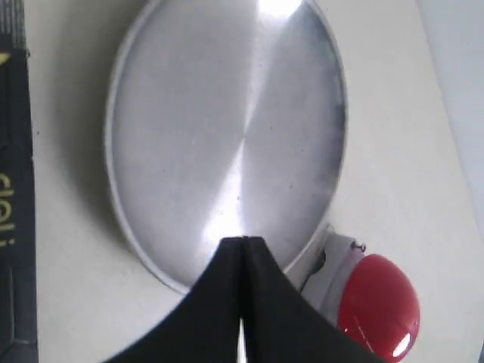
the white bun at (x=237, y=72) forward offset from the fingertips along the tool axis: Not in frame
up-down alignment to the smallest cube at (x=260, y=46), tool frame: Not in view
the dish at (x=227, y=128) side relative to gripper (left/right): Left
